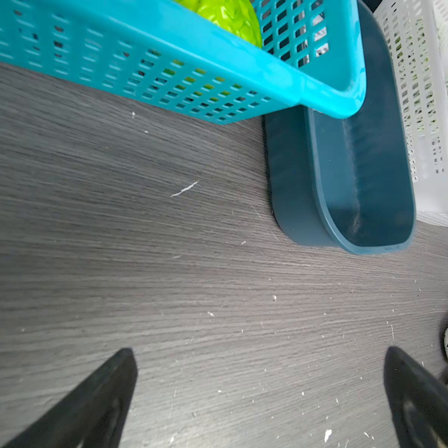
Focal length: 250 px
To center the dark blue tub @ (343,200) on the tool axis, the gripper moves 10 centimetres right and 3 centimetres down.
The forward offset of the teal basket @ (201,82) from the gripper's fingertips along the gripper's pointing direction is 9 centimetres.
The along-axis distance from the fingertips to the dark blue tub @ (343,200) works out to 21 centimetres.
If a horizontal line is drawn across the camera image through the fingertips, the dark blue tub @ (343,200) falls above it.
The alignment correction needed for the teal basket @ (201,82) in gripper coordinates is 3 centimetres left and 9 centimetres up.
